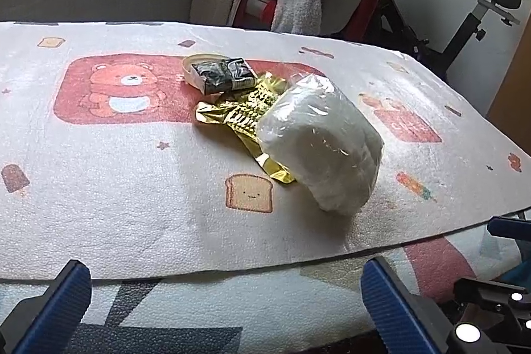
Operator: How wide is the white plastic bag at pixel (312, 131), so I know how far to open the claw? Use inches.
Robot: 4.2 inches
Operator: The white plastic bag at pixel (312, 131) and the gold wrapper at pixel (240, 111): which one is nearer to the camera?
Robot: the white plastic bag
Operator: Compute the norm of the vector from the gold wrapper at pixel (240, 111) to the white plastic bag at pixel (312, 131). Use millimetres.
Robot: 116 millimetres
